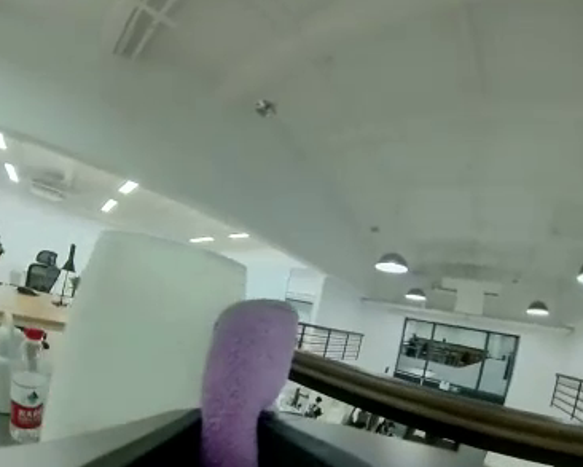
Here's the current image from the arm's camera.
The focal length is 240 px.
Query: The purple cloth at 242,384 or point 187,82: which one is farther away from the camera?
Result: Point 187,82 is the farther one.
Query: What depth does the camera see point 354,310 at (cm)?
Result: Depth: 671.4 cm.
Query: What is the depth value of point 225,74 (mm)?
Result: I'd estimate 2565 mm.
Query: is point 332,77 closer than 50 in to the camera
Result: No
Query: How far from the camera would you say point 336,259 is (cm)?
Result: Roughly 507.6 cm.
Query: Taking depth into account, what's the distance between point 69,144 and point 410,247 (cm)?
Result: ~580.8 cm
